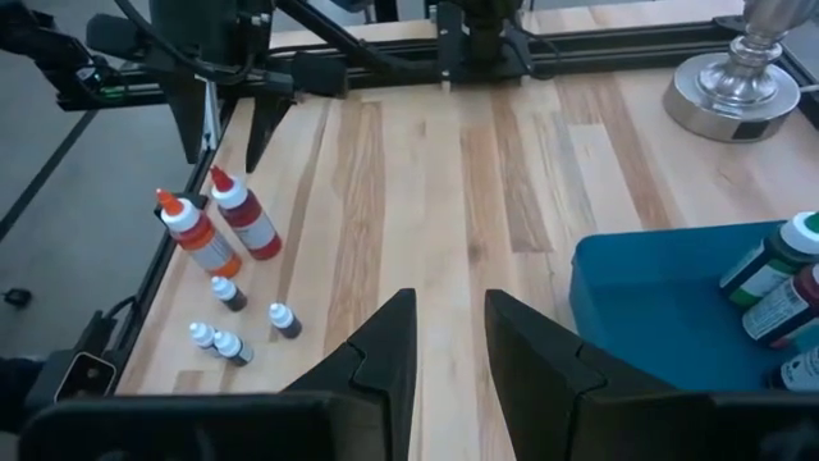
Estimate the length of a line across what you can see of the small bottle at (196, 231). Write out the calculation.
Real size ≈ 3.3 cm
Endpoints: (180, 246), (209, 220)
Size in pixels = √((209 − 180)² + (246 − 220)²) = 39 px
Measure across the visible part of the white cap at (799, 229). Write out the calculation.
Real size ≈ 2.6 cm
Endpoints: (799, 214), (799, 251)
Size in pixels = 251 − 214 = 37 px
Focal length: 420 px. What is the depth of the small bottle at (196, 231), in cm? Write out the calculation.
Depth = focal length × real size ÷ size in pixels = 420 × 3.3 ÷ 39 = 35.5 cm
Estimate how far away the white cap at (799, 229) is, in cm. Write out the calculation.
Depth = focal length × real size ÷ size in pixels = 420 × 2.6 ÷ 37 = 29.5 cm
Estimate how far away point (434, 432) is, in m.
0.322
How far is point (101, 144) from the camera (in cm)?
196.3
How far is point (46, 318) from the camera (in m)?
1.409
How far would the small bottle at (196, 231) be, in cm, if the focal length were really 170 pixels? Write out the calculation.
Depth = focal length × real size ÷ size in pixels = 170 × 3.3 ÷ 39 = 14.4 cm
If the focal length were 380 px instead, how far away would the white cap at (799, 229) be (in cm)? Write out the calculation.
Depth = focal length × real size ÷ size in pixels = 380 × 2.6 ÷ 37 = 26.7 cm
